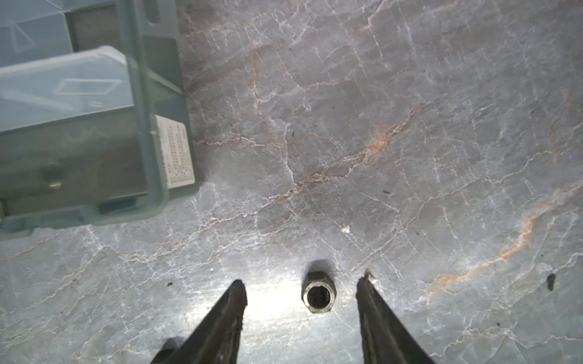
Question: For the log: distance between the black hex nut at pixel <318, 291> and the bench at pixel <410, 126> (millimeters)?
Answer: 120 mm.

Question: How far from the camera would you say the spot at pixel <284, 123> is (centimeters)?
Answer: 13.9 cm.

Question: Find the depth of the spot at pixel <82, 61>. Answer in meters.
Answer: 0.088 m.

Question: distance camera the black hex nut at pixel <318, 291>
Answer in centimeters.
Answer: 13.7 cm.

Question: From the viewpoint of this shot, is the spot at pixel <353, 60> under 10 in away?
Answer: Yes.

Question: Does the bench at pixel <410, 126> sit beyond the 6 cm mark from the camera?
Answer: Yes.

